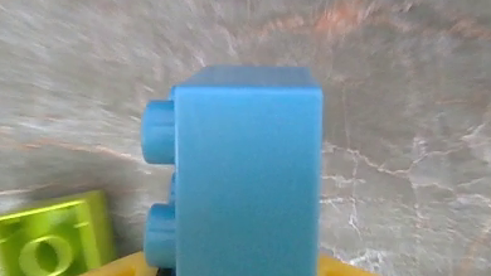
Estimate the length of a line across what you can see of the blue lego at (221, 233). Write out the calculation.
True span: about 2.5 cm
Opposite edges: (145, 233), (316, 233)
Apparent span = 316 - 145 = 171 px
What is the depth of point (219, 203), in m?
0.07
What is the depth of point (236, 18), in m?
0.17
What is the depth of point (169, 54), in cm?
17.5
